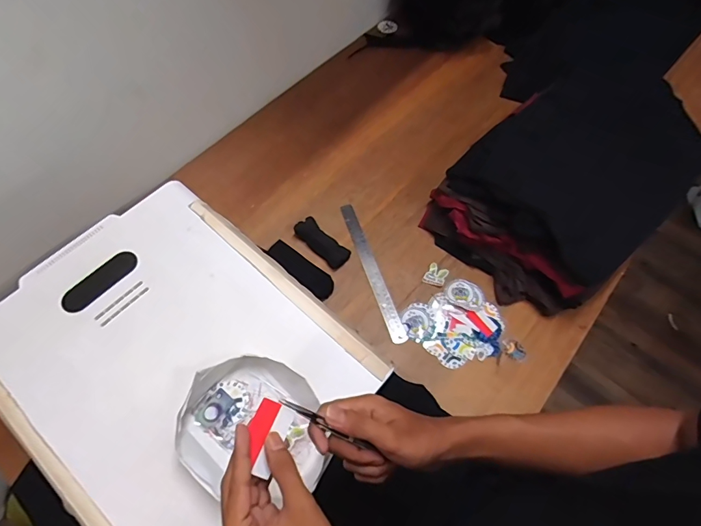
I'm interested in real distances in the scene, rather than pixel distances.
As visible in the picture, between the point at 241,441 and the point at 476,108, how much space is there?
3.354 feet

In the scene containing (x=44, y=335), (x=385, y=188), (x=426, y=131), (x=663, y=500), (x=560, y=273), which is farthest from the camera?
(x=426, y=131)

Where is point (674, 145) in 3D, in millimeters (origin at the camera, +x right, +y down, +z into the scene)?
(812, -293, 1060)

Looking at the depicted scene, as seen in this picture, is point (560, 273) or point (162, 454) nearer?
point (162, 454)

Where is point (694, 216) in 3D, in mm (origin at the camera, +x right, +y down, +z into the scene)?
(1492, -203, 1835)

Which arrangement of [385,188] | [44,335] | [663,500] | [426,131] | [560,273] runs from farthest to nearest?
[426,131] > [385,188] > [560,273] > [44,335] > [663,500]

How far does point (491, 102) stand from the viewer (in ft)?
3.642

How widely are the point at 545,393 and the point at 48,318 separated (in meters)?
0.821

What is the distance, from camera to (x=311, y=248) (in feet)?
2.878

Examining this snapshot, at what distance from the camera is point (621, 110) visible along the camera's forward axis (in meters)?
1.005

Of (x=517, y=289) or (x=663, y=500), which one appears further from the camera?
(x=517, y=289)

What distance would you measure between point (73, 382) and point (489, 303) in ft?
2.315

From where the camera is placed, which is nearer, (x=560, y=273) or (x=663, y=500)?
(x=663, y=500)

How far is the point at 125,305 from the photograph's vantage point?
0.635 m

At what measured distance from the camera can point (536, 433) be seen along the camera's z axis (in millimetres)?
420

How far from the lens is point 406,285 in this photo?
0.848m

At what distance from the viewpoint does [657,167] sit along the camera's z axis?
1.069m

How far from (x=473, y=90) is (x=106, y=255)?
0.952 meters

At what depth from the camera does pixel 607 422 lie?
0.414m

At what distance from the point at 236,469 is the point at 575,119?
104.1cm

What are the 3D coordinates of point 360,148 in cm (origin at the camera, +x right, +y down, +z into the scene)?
(2.5, -28.0, 103.6)

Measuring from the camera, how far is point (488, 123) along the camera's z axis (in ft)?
3.576

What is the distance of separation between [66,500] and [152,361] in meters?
0.187
